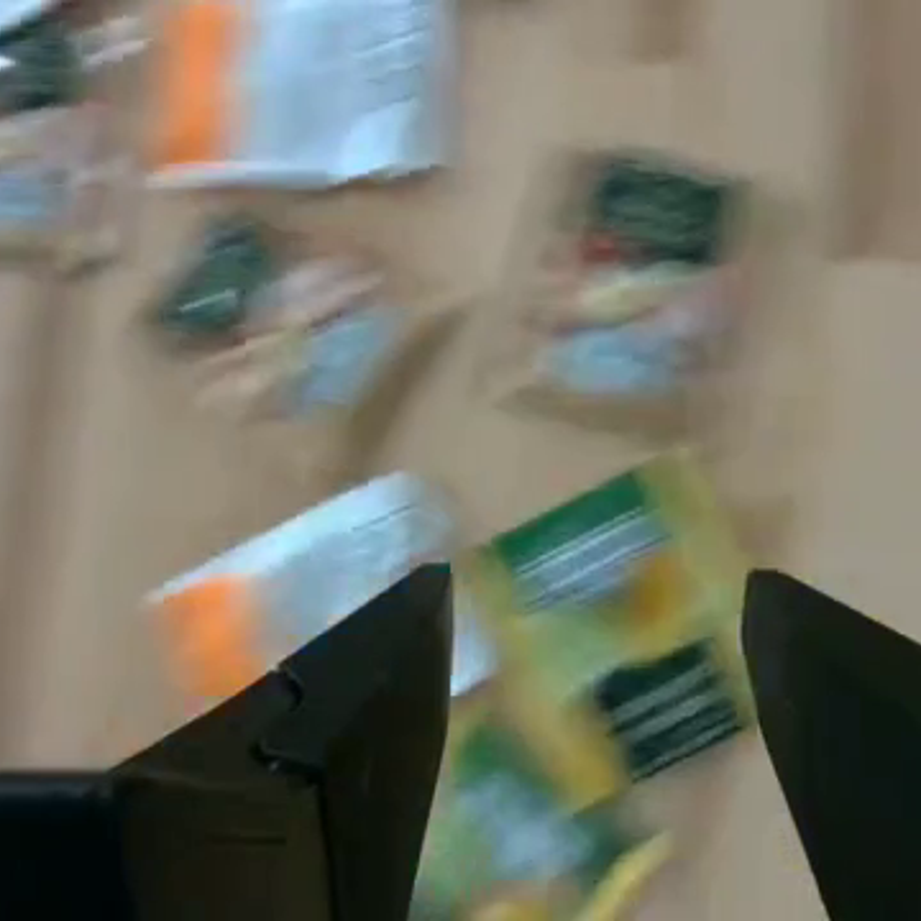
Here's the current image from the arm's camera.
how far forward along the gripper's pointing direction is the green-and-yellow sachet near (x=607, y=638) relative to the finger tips The green-and-yellow sachet near (x=607, y=638) is 9.9 cm ahead.
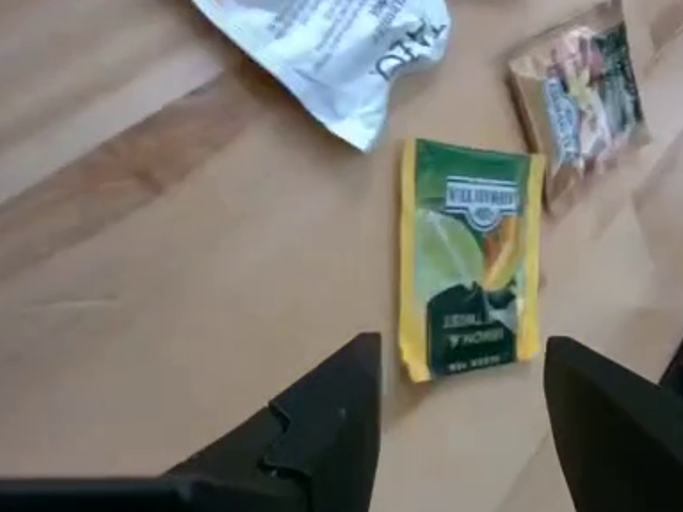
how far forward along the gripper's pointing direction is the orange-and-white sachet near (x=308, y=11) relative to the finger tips The orange-and-white sachet near (x=308, y=11) is 6.6 cm ahead.
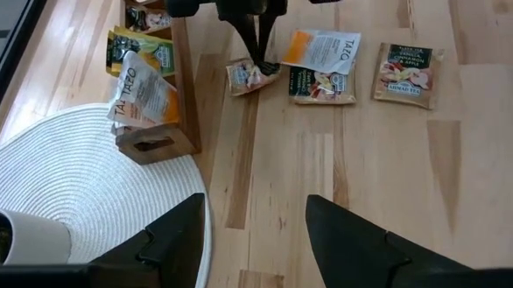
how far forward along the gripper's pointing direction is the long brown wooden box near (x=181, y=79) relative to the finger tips The long brown wooden box near (x=181, y=79) is 24.2 cm ahead.
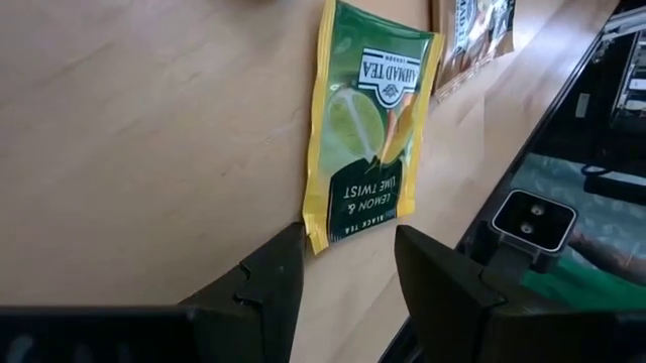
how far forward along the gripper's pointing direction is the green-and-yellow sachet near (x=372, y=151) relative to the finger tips The green-and-yellow sachet near (x=372, y=151) is 1.4 cm ahead.
